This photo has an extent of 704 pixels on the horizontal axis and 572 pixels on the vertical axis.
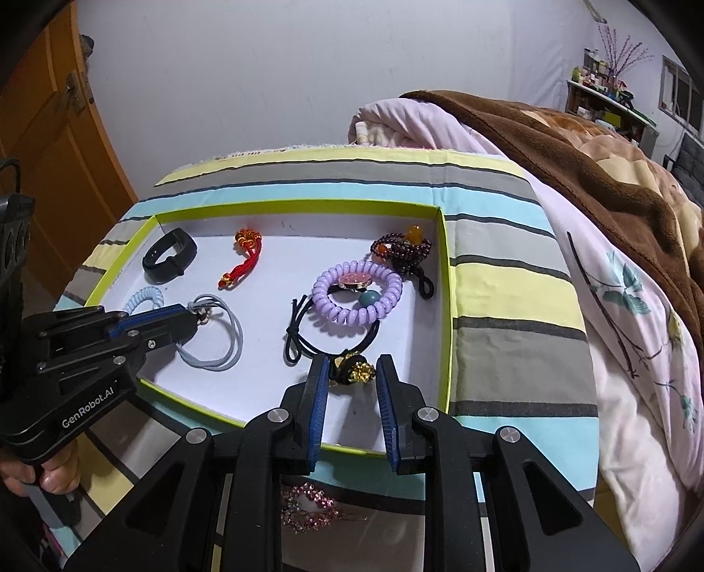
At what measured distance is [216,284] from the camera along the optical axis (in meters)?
0.189

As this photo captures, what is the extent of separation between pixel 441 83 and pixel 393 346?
1.486 meters

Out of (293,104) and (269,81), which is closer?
(269,81)

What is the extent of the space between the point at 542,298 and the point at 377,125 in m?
0.533

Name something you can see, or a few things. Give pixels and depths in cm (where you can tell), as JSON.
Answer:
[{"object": "black elastic", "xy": [307, 334], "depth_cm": 15.6}, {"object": "striped cloth", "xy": [505, 273], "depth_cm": 16.4}, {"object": "brown blanket", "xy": [593, 167]}, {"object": "pink rhinestone clip", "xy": [307, 505], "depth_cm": 9.9}]

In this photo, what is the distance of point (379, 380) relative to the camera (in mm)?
104

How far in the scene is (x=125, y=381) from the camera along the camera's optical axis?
9.0cm

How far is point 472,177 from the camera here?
0.813 ft

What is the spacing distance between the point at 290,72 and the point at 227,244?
44.13 inches

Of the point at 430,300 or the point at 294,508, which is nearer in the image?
the point at 294,508

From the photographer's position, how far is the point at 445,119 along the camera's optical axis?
1.313ft

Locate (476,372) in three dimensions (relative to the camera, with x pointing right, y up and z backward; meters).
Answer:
(0.067, -0.041, -0.128)

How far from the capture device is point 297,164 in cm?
30.5

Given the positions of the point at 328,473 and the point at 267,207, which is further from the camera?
the point at 267,207

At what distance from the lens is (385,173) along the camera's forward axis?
10.51 inches

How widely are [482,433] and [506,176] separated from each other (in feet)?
0.941

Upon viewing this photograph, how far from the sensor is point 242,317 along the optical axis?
168 mm

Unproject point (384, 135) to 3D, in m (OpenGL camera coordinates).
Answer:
(0.074, 0.342, -0.504)
